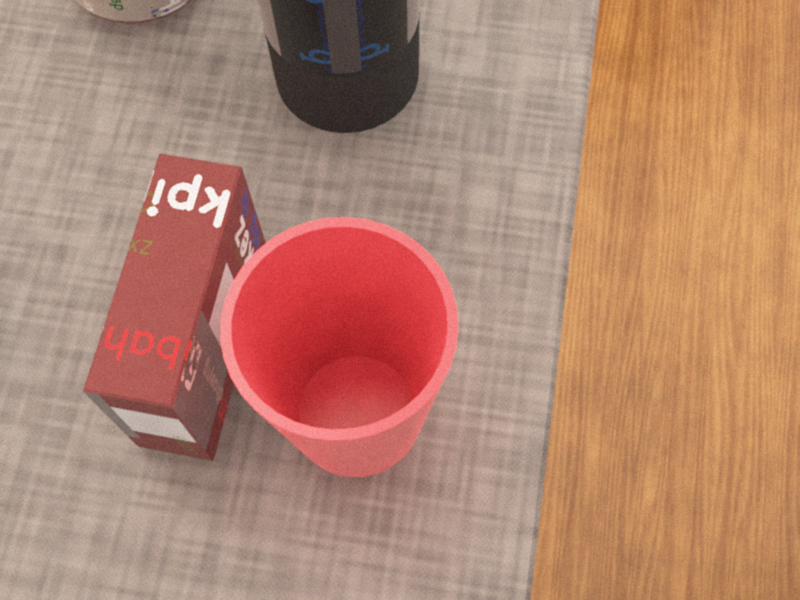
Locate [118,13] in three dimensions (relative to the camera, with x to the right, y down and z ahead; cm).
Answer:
(-11.7, -11.9, 43.7)

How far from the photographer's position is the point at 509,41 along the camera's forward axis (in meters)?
0.441

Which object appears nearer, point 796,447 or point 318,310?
point 318,310

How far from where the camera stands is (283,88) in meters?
0.418

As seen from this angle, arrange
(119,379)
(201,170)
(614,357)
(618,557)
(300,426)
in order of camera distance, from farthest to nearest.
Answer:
(614,357) > (618,557) > (201,170) > (119,379) > (300,426)

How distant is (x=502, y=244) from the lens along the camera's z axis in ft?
1.331

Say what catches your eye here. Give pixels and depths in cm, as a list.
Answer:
- box (176, 309): 32.3 cm

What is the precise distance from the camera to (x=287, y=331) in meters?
0.345

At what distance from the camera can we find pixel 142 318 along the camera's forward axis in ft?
1.058

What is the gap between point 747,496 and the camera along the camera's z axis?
4.066ft

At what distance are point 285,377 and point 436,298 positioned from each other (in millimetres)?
76

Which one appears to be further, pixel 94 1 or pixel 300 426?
pixel 94 1

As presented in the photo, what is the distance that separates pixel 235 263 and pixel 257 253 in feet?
0.174

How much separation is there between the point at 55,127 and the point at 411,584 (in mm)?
232

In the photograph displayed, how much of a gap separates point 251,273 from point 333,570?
11.7 cm

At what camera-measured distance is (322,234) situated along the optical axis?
0.311 m

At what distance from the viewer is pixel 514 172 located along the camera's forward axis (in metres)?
0.418

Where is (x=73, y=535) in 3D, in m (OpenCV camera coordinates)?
(-0.114, 0.082, 0.366)
